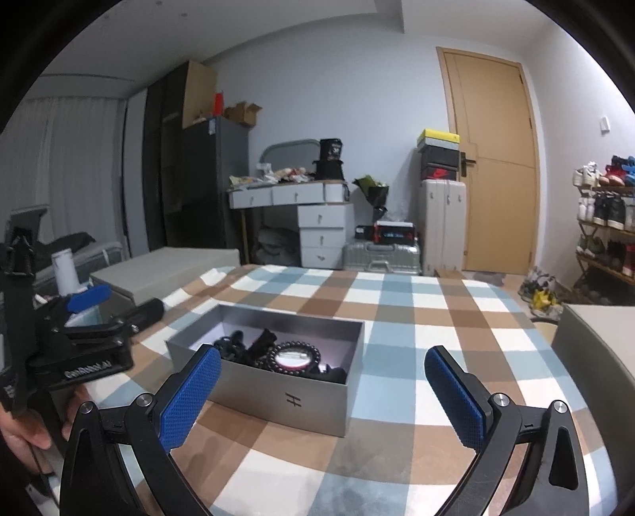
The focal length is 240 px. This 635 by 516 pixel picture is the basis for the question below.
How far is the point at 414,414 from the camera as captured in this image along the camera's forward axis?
7.40 inches

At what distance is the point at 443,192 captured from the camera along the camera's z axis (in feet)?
4.401

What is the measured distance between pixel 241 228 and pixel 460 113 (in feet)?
7.225

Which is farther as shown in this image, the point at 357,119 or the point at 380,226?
the point at 357,119

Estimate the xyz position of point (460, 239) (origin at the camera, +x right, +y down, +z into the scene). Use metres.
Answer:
(0.885, -0.236, 1.404)

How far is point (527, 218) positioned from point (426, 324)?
7.097 ft

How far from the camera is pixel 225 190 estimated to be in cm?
185.6

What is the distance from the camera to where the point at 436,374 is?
0.295 ft

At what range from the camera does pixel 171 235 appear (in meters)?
2.178

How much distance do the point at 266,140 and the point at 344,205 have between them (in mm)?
1123

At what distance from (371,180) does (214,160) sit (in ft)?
4.174

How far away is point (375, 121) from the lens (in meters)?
1.739

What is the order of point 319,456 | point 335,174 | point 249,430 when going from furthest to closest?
1. point 335,174
2. point 249,430
3. point 319,456

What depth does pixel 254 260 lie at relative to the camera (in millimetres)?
2035

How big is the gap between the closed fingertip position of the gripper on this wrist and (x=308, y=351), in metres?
0.115

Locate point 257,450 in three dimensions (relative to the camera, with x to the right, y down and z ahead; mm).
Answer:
(-54, 142, 156)

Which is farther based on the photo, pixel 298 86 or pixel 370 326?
pixel 298 86

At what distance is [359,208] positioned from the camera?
6.405 feet

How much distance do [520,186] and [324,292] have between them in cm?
217.3

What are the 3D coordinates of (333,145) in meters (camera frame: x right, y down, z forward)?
(0.067, -0.902, 1.529)

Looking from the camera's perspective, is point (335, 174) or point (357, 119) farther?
point (357, 119)

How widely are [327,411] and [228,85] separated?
3.017 m

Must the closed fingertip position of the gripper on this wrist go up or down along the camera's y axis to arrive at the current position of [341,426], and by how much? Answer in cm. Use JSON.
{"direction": "down", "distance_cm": 8.1}

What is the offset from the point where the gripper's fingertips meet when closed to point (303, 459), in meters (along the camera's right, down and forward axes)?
(-0.017, 0.106, 0.022)

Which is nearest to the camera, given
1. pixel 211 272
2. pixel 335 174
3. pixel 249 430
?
pixel 249 430

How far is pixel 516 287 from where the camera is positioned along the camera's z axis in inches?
58.31

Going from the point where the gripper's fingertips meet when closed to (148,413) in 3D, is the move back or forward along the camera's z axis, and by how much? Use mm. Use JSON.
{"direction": "back", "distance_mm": 76}
